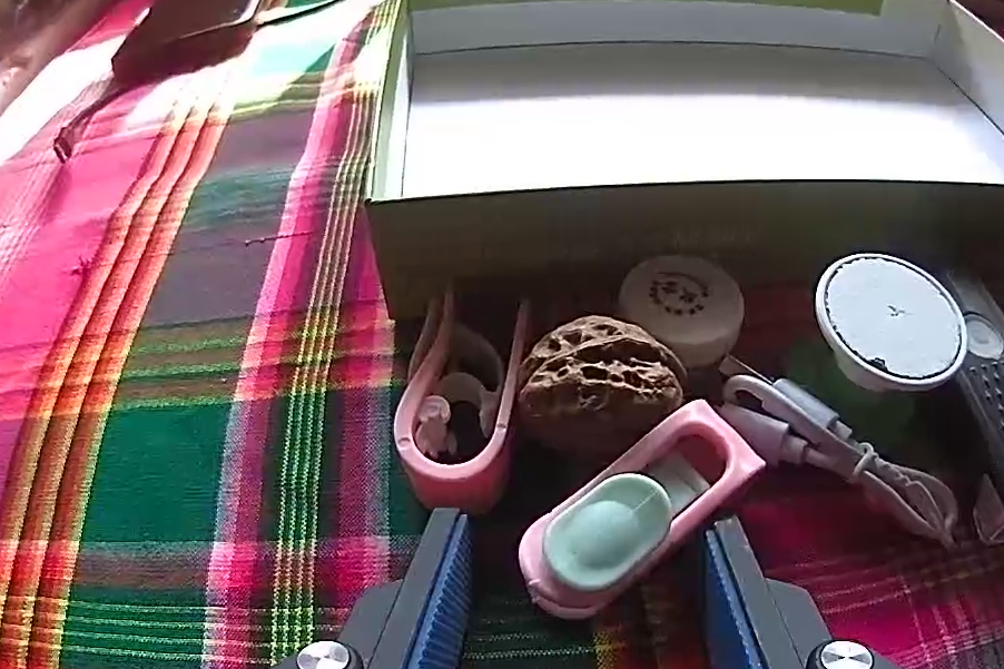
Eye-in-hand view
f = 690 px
**Tell me the distance between the camera and the box seen at [612, 117].**
That's 22.1 cm.

**how wide the pink clip seen at [692, 463] is?**
It measures about 1.7 cm.

**Estimate the camera's range to the pink clip seen at [692, 463].**
12.1 cm or so.

